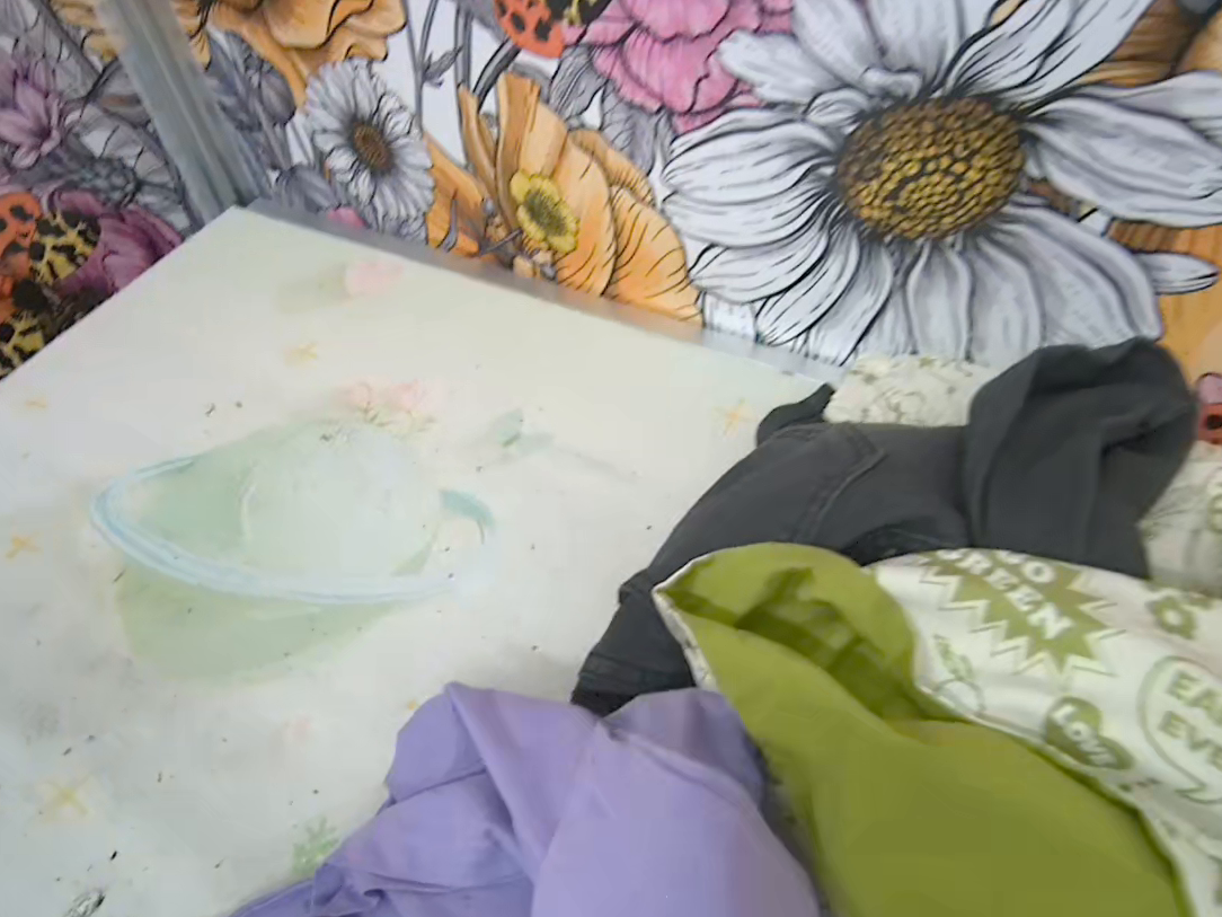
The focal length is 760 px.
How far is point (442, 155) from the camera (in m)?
0.597
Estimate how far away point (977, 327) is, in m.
0.488
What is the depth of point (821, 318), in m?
0.539
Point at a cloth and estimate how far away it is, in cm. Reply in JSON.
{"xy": [1061, 457], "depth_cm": 32.2}
